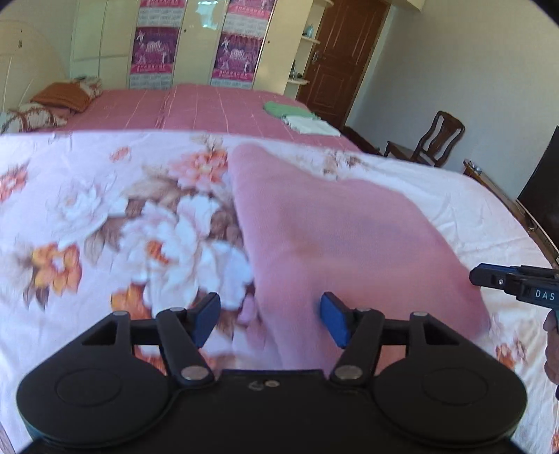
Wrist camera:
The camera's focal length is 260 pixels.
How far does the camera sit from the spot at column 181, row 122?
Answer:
I'd estimate 100.1 centimeters.
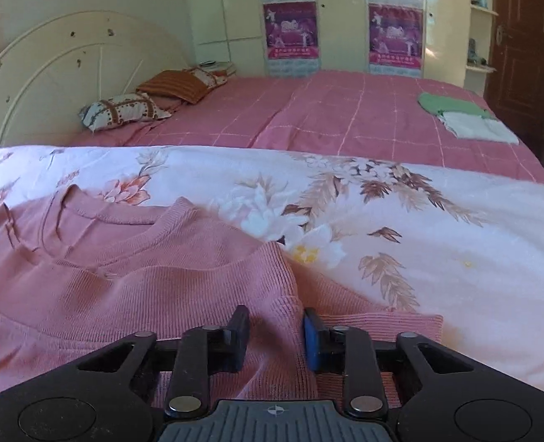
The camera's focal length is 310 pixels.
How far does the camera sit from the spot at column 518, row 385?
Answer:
I'd estimate 4.8 centimeters.
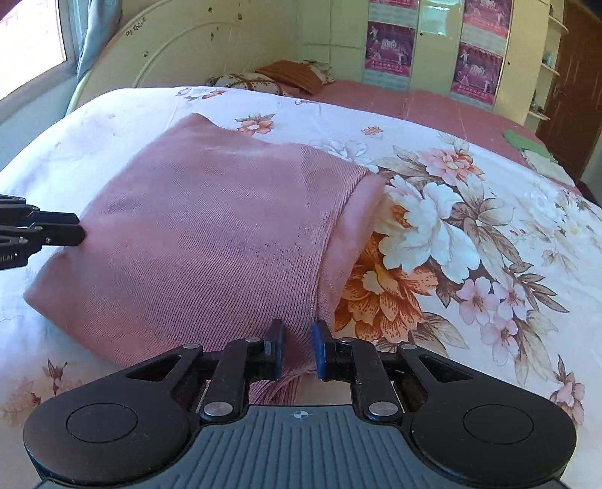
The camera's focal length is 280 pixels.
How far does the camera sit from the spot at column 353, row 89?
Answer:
I'd estimate 150.5 centimeters.
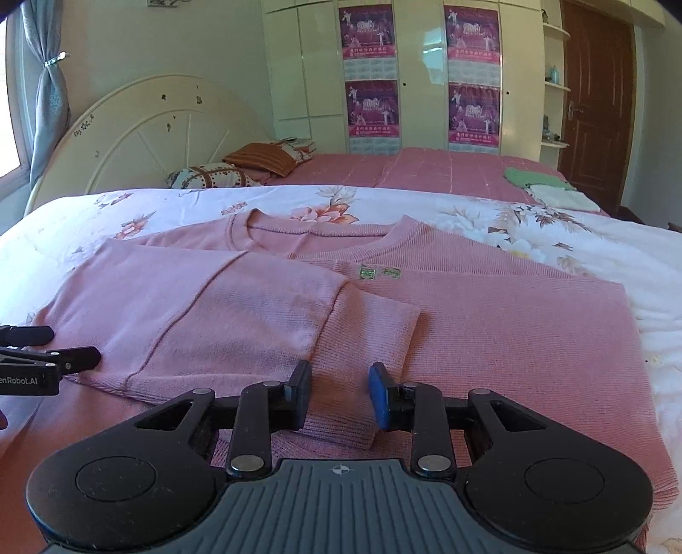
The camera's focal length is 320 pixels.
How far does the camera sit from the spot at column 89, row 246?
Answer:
I'd estimate 35.9 centimeters.
